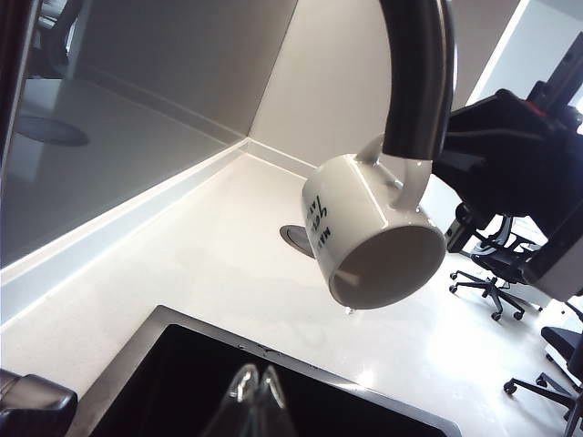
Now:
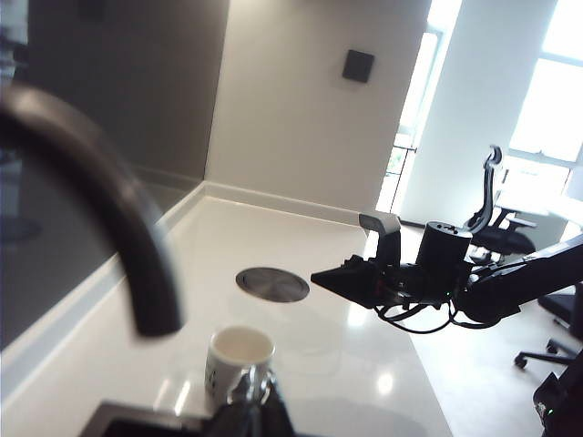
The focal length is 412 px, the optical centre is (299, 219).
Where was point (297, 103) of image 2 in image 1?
[359, 76]
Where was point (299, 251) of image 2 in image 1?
hidden
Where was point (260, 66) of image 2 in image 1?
[330, 30]
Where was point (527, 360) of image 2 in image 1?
[517, 387]
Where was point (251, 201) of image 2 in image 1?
[290, 168]
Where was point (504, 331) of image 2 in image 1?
[497, 355]
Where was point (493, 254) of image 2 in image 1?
[498, 280]
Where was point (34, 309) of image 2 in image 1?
[99, 202]
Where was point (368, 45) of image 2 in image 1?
hidden
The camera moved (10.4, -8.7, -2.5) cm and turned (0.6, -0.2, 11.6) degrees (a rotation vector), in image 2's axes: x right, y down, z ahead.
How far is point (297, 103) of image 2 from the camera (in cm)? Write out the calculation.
In image 1: (359, 76)
Lens distortion: small
Corrected for the turn = (359, 76) rotated by (-0.6, 0.2, -11.6) degrees = (331, 71)
Disparity in x = 331 − 297 = 34 px
Pixels from centre = 331 − 299 = 32 px
Depth = (focal length × move right − pixels from centre × move ahead) / disparity = (412 × 10.4 − 32 × (-2.5)) / 34 = (4284.8 − (-80)) / 34 = 4364.8 / 34 = 128.4 cm
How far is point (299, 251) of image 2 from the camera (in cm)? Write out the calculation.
In image 1: hidden, so can't triangulate
Estimated depth ≈ 110.4 cm
